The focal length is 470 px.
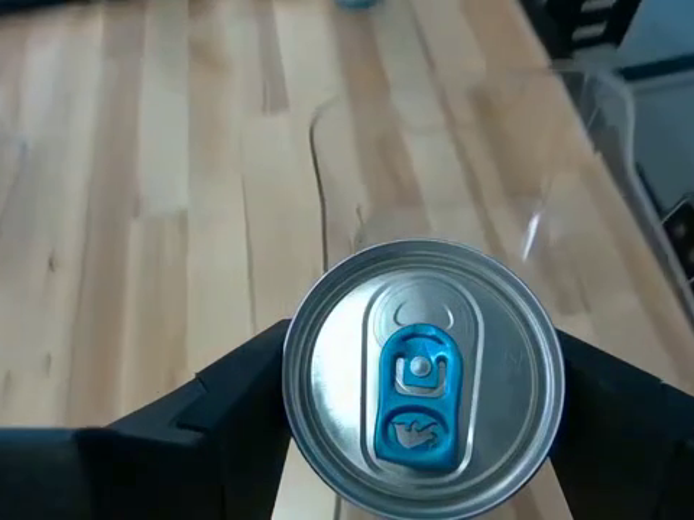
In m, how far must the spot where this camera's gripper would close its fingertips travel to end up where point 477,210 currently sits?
0.248

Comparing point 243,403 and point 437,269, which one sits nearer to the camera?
point 243,403

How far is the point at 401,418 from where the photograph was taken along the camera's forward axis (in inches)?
3.20

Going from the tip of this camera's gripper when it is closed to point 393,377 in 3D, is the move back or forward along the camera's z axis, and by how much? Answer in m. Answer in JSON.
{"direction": "back", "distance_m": 0.024}

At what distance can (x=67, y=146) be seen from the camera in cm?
41.3

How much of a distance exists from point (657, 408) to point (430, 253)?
0.047 m

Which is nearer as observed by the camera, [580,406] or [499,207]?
[580,406]

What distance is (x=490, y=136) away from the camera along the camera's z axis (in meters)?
0.368

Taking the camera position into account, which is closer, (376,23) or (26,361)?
(26,361)

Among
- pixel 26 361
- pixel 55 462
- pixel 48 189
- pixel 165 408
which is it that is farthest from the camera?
pixel 48 189

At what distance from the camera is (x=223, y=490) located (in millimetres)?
62

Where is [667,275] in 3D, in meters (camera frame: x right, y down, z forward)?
(0.210, 0.010, 0.294)

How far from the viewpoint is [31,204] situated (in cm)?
38.7

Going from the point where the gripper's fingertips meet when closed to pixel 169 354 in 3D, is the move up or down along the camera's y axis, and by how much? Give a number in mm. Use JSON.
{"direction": "down", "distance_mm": 42}

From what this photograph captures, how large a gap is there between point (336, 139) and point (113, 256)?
192 mm

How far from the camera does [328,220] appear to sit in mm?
348

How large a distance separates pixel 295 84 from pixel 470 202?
195 millimetres

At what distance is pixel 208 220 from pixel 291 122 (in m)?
0.111

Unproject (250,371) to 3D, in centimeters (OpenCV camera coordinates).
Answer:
(-1.6, 1.8, 7.7)

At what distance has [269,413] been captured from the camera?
7.9 centimetres

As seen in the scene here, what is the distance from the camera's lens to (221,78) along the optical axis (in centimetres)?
43.4

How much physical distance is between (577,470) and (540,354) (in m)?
0.021

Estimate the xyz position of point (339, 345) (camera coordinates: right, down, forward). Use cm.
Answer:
(-0.1, 1.6, 8.9)

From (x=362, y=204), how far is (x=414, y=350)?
0.271 meters

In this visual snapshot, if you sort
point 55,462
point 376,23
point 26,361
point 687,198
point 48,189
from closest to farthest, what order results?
point 55,462 < point 687,198 < point 26,361 < point 48,189 < point 376,23

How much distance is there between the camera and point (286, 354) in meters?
0.087

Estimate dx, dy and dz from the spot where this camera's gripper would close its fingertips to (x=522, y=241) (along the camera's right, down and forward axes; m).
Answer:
(0.107, -0.033, 0.212)
